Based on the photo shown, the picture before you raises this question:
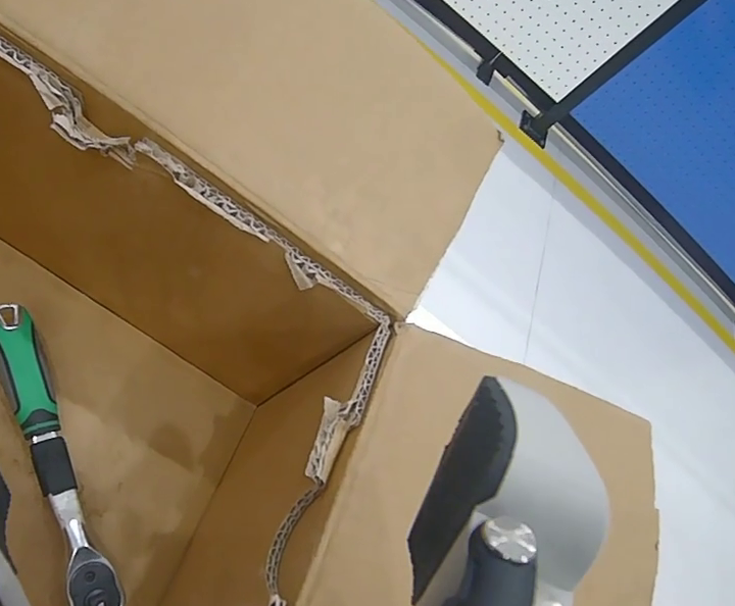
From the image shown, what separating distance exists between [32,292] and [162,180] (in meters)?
0.149

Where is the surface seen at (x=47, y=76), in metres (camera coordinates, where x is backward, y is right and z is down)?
(-0.195, -0.137, -0.100)

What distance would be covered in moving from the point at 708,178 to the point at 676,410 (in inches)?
35.93

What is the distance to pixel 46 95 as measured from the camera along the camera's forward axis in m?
0.197

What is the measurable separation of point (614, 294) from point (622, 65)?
2.683 ft

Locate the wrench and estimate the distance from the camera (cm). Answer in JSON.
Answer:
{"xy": [35, 394], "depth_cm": 24.3}

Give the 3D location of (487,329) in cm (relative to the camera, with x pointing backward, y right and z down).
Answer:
(-158.2, 34.1, 9.9)

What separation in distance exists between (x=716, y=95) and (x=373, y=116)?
2.208 metres

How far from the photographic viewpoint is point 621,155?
7.436ft

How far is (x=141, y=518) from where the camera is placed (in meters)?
0.272

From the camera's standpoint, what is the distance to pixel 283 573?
18.0 cm

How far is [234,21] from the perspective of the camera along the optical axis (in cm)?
23.2

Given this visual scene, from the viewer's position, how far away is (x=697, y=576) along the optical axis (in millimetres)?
1759

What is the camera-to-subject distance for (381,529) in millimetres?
190

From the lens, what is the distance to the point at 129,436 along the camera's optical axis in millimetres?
287

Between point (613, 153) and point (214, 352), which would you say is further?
point (613, 153)

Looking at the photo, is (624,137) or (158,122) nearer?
(158,122)

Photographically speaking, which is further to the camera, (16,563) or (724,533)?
(724,533)
